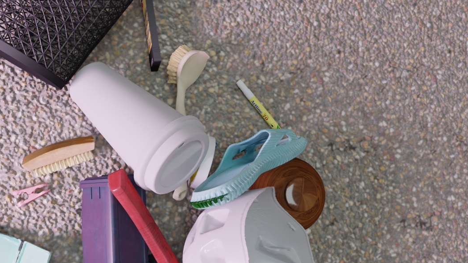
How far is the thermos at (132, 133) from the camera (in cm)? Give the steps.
Edge pixels: (93, 62), (186, 182)
Actual size across the view ≈ 23.4 cm
Size in pixels = √((186 - 93)² + (182 - 62)²) = 152 px
Focal length ≈ 410 px
Distance from the camera = focal length × actual size / size in pixels = 410 × 23.4 / 152 = 63.1 cm
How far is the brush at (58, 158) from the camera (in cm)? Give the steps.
Edge pixels: (22, 167), (94, 144)
Actual size across the view ≈ 12.4 cm
Size in pixels = √((94 - 22)² + (167 - 144)²) = 76 px
Distance from the camera = focal length × actual size / size in pixels = 410 × 12.4 / 76 = 66.9 cm
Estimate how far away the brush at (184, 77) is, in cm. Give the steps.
Edge pixels: (187, 46), (194, 188)
Actual size across the view ≈ 24.4 cm
Size in pixels = √((194 - 187)² + (188 - 46)²) = 142 px
Distance from the camera = focal length × actual size / size in pixels = 410 × 24.4 / 142 = 70.5 cm
